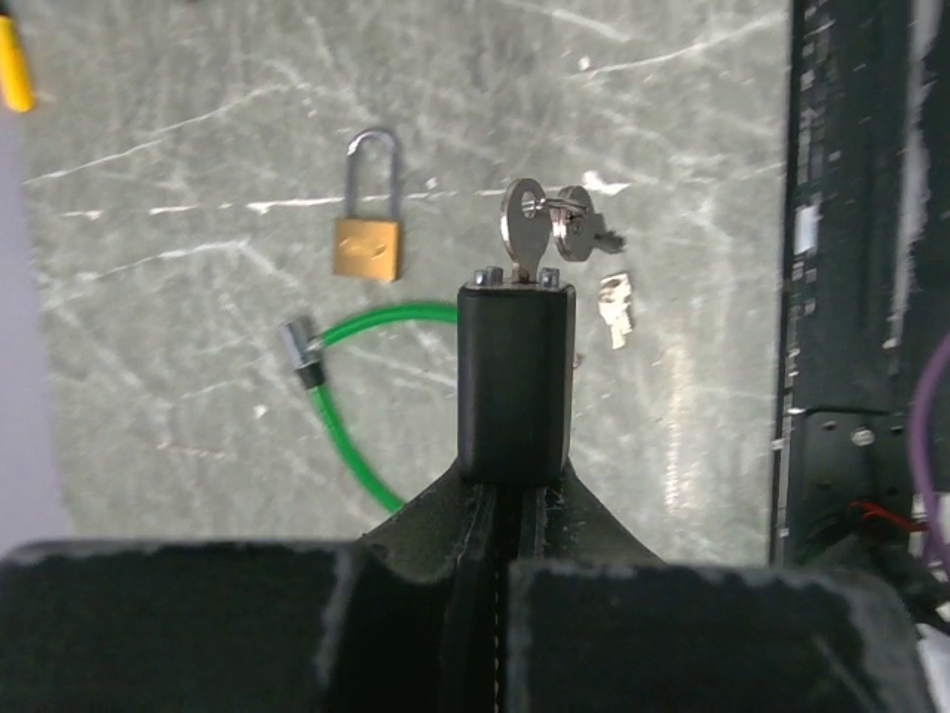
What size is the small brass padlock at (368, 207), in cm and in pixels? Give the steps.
True span ≈ 11.6 cm
Endpoints: (365, 277), (372, 129)
Span in pixels = √((372 − 365)² + (277 − 129)²) = 148 px
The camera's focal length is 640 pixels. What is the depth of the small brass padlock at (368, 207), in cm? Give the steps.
Depth = focal length × true span ÷ span in pixels = 640 × 11.6 ÷ 148 = 50.2 cm
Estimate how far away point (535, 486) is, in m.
0.100
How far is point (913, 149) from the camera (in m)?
0.388
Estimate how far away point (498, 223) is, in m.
0.480
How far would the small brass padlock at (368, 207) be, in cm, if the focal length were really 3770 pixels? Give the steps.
Depth = focal length × true span ÷ span in pixels = 3770 × 11.6 ÷ 148 = 295.5 cm
